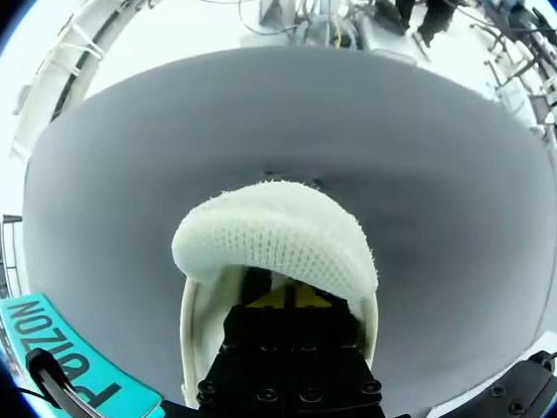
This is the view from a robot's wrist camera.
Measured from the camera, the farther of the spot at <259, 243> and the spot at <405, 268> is the spot at <405, 268>.
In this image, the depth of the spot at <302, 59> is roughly 0.158 metres.
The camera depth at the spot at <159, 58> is 1.104 metres.
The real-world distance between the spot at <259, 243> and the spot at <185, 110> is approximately 0.164 metres.
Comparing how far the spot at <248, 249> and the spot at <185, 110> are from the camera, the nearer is the spot at <248, 249>.
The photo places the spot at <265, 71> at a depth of 0.161 metres.
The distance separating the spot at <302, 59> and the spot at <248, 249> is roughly 0.180 metres.
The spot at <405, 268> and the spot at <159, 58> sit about 1.854 metres from each other.
